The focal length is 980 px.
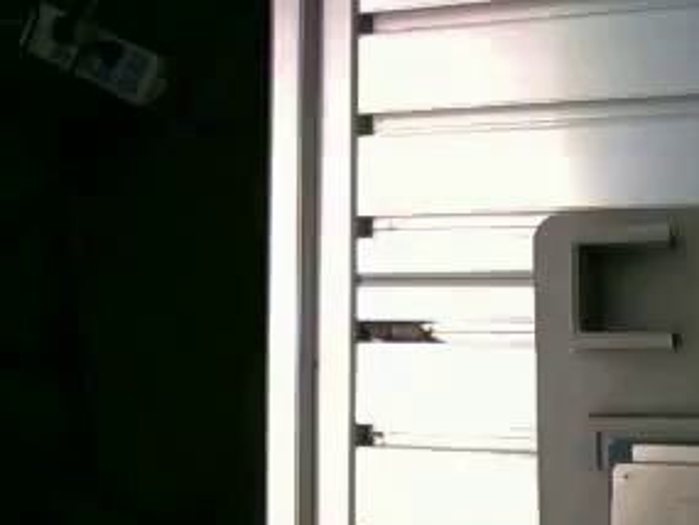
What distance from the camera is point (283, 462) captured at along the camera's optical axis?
361 mm

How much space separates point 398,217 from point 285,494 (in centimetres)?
11.1

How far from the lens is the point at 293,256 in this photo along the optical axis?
362 millimetres

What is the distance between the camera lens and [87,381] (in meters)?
1.453

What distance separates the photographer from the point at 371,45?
0.370 metres

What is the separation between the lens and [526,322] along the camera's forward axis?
34.3cm

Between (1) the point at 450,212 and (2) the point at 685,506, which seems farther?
(1) the point at 450,212

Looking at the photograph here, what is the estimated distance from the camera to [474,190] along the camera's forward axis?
1.163 feet

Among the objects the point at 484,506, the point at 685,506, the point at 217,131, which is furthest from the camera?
the point at 217,131

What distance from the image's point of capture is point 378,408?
14.18 inches

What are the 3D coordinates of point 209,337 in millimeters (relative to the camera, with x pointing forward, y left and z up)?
(1375, 197, -106)

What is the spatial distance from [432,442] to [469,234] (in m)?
0.077

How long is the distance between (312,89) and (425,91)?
0.042m

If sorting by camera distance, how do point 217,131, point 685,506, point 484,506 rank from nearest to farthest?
point 685,506, point 484,506, point 217,131

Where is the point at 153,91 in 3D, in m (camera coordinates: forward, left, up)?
(1.441, 0.287, 0.249)

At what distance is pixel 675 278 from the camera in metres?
0.319

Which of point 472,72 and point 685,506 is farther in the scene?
point 472,72

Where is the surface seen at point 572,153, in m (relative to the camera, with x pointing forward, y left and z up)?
(0.342, -0.079, 0.038)

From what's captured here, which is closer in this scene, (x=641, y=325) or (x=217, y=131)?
(x=641, y=325)

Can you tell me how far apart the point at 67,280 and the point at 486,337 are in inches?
48.39

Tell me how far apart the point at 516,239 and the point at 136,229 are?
1154 millimetres

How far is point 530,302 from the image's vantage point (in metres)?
0.342

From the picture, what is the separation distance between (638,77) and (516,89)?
4.3 cm
